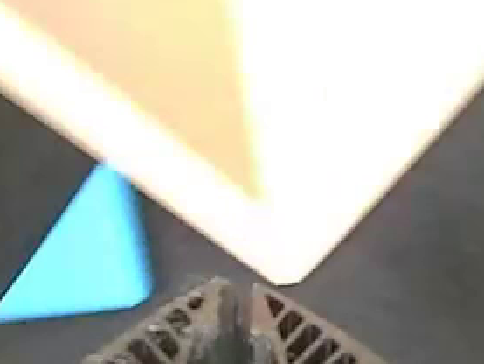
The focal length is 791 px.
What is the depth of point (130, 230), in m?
0.175
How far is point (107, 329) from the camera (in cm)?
18.6
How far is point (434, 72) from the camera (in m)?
0.169
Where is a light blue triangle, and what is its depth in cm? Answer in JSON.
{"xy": [81, 256], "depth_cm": 17.6}
